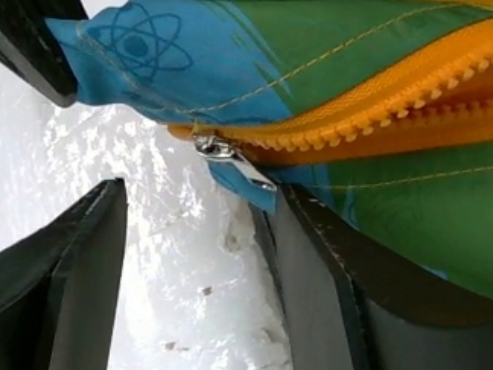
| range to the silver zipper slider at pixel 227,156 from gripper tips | 1.4 centimetres |
